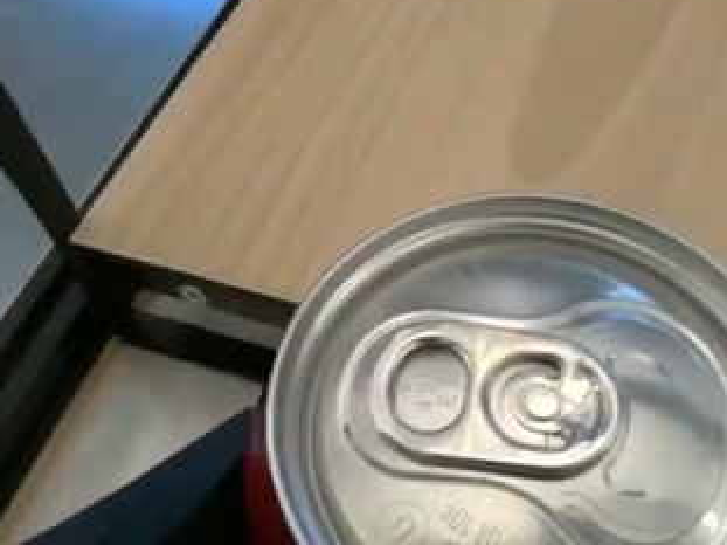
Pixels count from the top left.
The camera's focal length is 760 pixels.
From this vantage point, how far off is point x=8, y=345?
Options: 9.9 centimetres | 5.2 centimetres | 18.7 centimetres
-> 18.7 centimetres
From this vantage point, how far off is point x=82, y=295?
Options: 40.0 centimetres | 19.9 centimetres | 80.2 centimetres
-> 19.9 centimetres
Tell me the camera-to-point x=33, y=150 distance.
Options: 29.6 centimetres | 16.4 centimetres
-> 16.4 centimetres
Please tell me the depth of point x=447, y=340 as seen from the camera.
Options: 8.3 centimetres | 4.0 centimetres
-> 8.3 centimetres
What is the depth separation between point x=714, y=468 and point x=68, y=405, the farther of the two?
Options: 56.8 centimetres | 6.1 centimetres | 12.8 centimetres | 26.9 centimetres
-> 12.8 centimetres
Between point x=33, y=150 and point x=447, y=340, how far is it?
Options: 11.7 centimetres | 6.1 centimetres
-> 11.7 centimetres
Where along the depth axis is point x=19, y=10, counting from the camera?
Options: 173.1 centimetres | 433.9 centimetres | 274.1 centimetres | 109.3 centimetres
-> 173.1 centimetres
